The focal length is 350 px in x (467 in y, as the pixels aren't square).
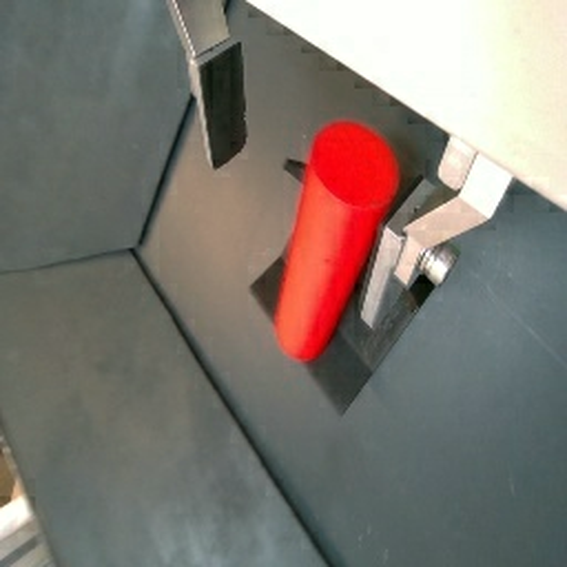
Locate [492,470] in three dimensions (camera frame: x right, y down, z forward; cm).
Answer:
(16.8, 10.9, 26.6)

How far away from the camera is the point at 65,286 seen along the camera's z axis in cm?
44.9

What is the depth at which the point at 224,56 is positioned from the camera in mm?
134

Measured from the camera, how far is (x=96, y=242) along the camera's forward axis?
0.450 metres

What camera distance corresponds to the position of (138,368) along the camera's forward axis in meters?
0.409

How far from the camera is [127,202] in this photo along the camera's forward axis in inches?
16.83

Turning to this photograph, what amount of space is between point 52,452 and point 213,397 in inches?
7.13

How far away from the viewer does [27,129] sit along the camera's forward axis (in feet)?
1.252

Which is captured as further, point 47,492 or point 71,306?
point 71,306

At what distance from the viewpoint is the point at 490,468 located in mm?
267

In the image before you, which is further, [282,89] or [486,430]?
[282,89]

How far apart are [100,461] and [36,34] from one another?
0.339 meters

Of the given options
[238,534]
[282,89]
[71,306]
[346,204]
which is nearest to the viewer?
[346,204]

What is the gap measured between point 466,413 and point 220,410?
248 mm

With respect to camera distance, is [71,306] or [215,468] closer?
[215,468]

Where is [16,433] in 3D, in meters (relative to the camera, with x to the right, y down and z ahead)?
(-0.292, 0.126, 0.384)

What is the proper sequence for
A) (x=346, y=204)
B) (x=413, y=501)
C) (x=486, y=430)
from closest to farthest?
(x=346, y=204) → (x=486, y=430) → (x=413, y=501)

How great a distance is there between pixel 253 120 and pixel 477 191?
0.935 feet

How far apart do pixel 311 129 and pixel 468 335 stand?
0.187 meters

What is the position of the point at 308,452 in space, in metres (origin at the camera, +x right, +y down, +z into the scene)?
(0.033, 0.130, 0.352)

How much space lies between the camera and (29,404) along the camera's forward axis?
0.395 m

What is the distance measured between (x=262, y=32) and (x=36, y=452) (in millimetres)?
412

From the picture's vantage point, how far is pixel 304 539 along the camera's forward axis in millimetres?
352
